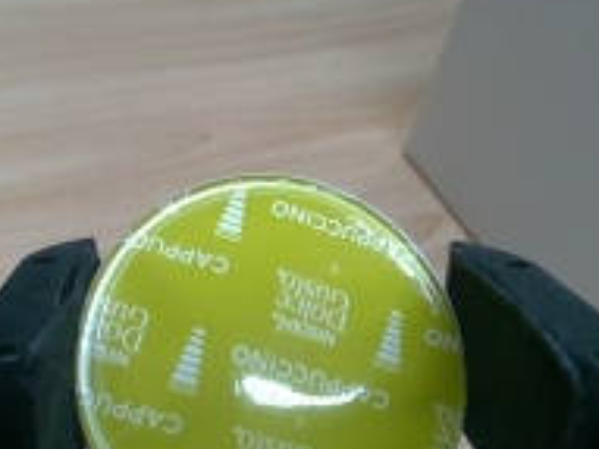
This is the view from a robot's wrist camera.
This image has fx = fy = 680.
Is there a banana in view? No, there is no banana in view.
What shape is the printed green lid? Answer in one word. Round
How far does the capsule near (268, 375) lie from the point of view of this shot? 8.5 centimeters
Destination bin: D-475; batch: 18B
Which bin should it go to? It should go to bin D-475.
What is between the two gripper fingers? A coffee capsule
